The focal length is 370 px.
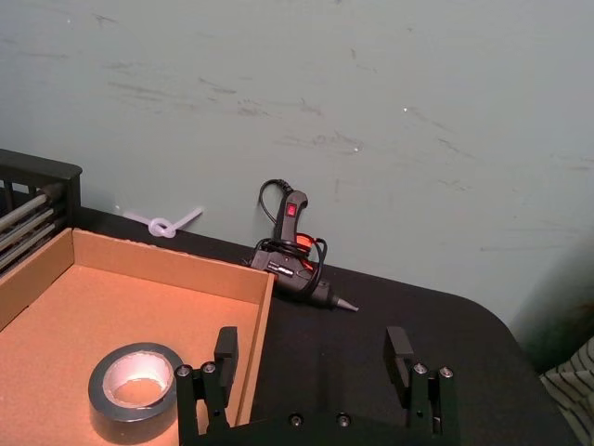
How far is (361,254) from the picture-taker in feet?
1.455

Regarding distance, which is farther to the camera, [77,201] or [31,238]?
[77,201]

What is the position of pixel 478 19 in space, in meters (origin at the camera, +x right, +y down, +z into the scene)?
(0.159, -0.185, 0.320)

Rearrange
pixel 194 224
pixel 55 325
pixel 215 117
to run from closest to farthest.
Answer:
pixel 55 325 < pixel 215 117 < pixel 194 224

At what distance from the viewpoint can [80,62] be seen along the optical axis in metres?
0.378

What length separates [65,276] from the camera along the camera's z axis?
13.45 inches

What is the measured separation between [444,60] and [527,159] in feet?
0.439

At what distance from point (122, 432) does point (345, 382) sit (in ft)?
0.559

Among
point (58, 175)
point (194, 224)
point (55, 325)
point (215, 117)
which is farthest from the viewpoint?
point (194, 224)

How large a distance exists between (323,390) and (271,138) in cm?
25.1

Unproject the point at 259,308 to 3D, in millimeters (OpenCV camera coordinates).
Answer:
(-37, 75, 341)

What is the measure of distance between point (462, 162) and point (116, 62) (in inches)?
14.67

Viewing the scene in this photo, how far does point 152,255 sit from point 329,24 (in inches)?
10.75

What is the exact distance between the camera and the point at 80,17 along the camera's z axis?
0.358 metres

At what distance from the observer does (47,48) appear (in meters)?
0.376

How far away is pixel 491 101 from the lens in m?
0.349

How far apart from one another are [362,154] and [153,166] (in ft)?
0.781

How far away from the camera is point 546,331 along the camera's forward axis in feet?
1.519

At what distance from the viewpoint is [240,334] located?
328 millimetres

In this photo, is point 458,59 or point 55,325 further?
point 458,59

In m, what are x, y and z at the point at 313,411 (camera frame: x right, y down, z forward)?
(0.011, 0.139, 0.276)

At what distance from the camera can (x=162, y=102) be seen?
1.269 feet

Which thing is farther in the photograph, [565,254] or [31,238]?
[565,254]
